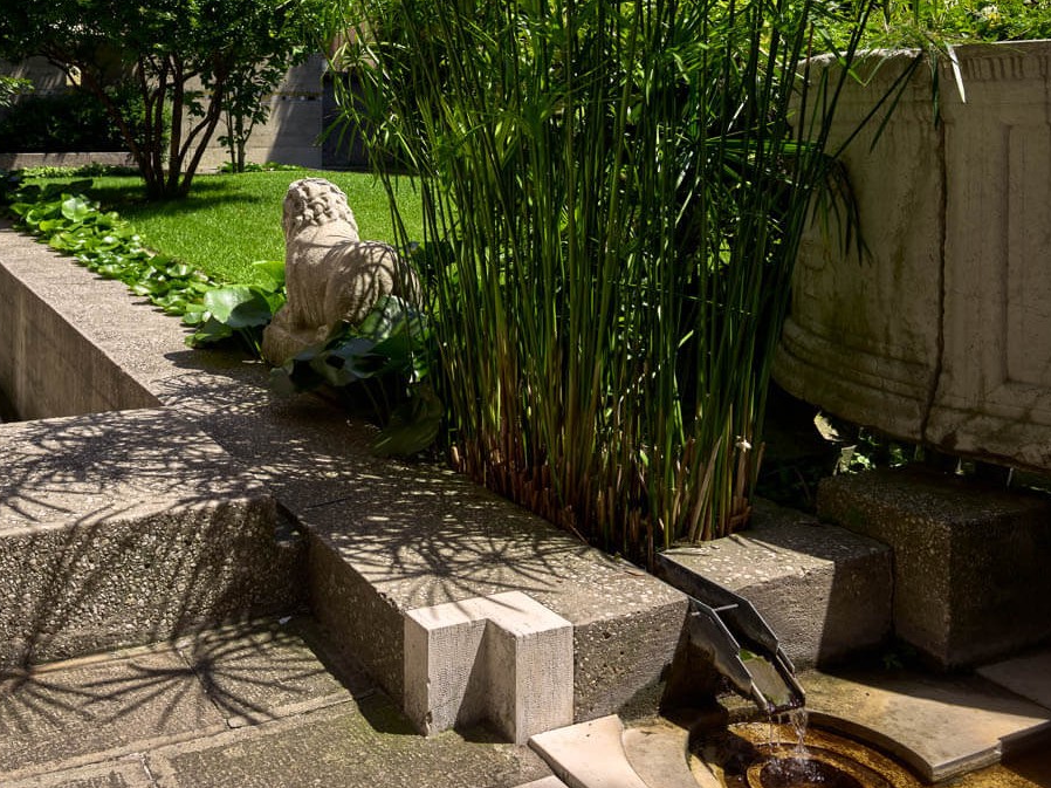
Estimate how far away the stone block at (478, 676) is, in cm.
210.5
